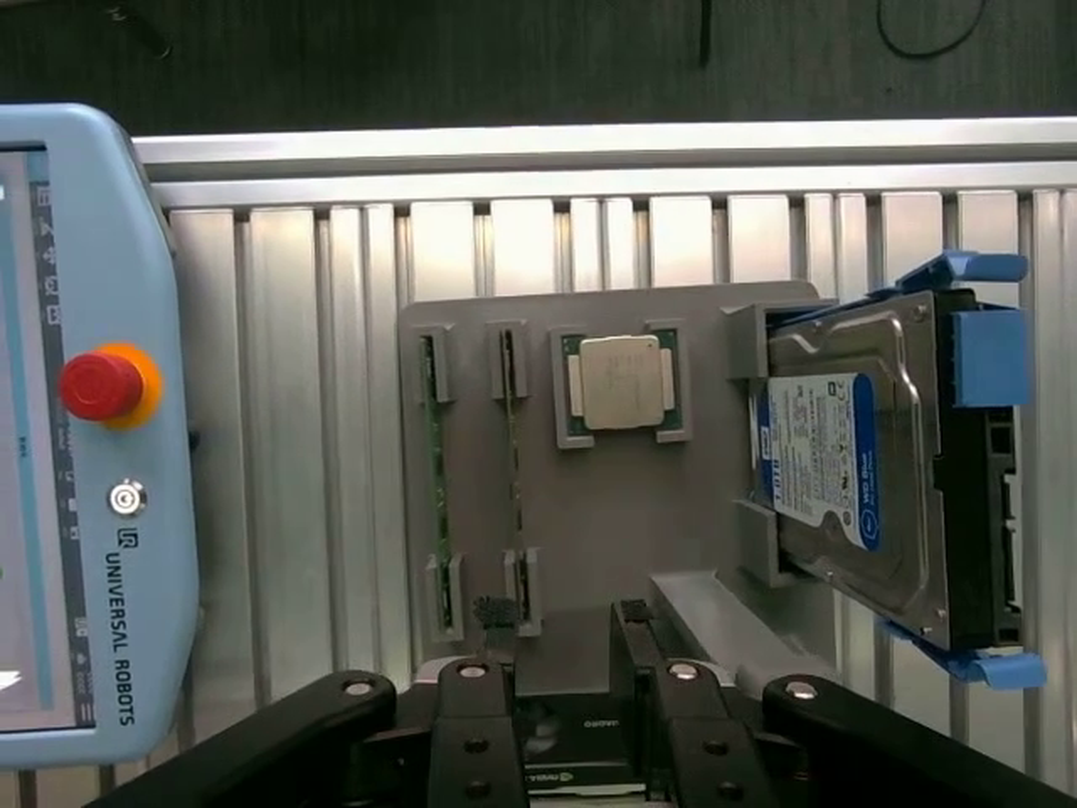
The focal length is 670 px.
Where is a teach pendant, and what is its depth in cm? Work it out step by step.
Pixel: (84, 438)
Edges: (99, 111), (99, 763)
Size in pixels = 763 - 111 = 652 px
Actual size ~ 29.2 cm
Distance from the camera = focal length * actual size / size in pixels = 670 * 29.2 / 652 = 30.0 cm
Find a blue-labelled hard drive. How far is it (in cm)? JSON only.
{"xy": [842, 473], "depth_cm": 23.3}
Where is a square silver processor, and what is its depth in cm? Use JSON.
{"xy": [621, 381], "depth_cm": 31.3}
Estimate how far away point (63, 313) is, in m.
0.288
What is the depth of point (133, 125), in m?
1.142
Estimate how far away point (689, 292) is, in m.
0.328
